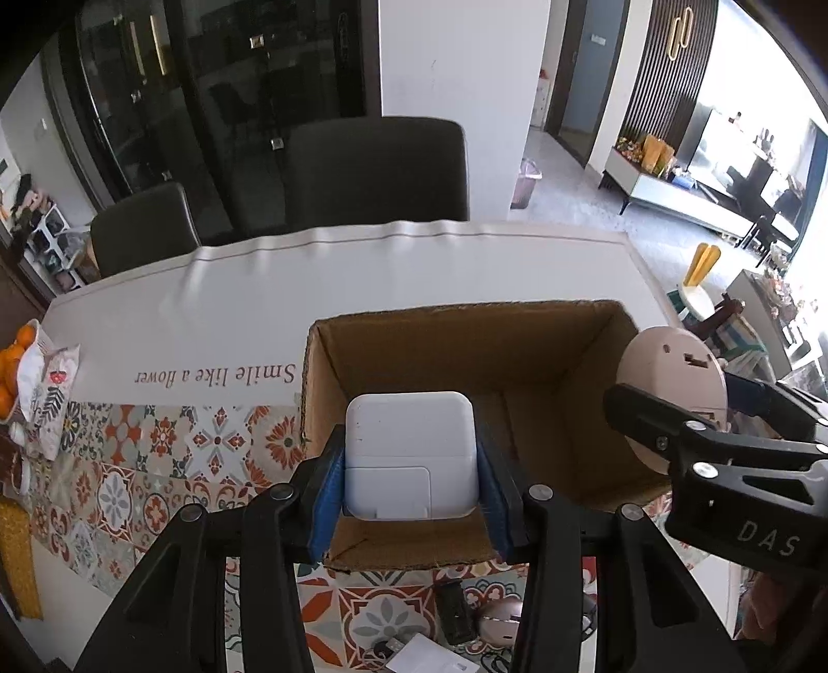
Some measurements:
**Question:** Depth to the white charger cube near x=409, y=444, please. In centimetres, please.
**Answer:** About 10 cm

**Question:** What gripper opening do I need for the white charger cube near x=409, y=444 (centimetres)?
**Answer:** About 4 cm

